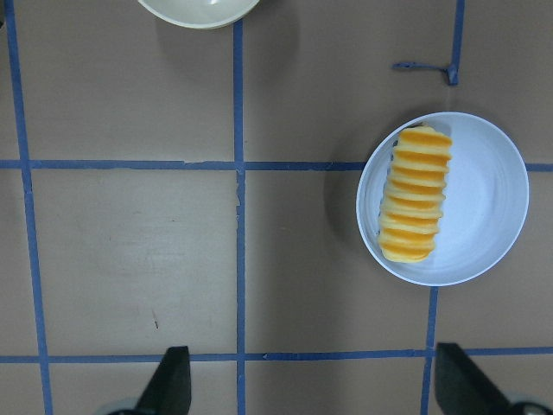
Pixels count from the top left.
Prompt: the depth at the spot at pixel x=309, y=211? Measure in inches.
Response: 18.9 inches or so.

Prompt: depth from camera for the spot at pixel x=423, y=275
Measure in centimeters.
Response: The spot at pixel x=423, y=275 sits about 48.1 centimeters away.

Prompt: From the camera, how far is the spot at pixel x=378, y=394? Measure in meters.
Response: Close to 0.526 meters.

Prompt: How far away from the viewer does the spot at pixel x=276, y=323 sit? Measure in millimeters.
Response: The spot at pixel x=276, y=323 sits about 502 millimeters away.

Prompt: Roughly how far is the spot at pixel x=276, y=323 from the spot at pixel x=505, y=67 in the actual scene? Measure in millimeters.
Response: Roughly 408 millimeters in a straight line.

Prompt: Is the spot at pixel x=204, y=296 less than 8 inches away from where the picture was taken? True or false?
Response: false

